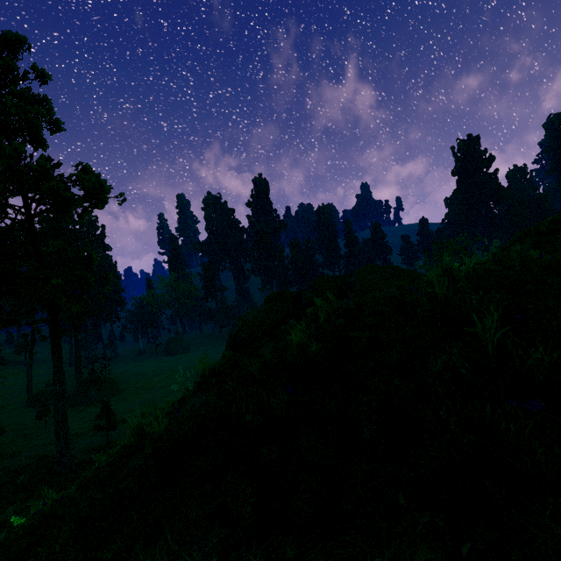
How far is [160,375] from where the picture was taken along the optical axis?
55469 millimetres

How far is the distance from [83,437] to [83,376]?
43.8 metres

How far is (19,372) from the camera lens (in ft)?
219

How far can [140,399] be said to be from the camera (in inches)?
1618

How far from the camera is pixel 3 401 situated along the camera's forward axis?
48906mm

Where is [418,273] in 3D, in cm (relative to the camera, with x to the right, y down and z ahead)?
(531, -25, 1078)

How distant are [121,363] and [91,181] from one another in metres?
74.7

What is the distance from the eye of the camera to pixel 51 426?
3528 cm

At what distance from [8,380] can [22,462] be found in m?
53.7

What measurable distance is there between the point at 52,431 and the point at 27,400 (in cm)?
1979

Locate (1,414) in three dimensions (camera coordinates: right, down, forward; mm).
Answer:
(-42923, 20552, 43125)

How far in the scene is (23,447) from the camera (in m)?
27.6

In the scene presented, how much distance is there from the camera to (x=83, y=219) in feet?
68.5

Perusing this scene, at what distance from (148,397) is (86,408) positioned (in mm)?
10387

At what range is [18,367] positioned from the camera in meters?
70.4

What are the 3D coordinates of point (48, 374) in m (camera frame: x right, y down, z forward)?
(-54.19, 22.02, 65.56)

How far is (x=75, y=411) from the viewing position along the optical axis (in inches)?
1618

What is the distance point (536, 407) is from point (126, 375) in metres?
70.1
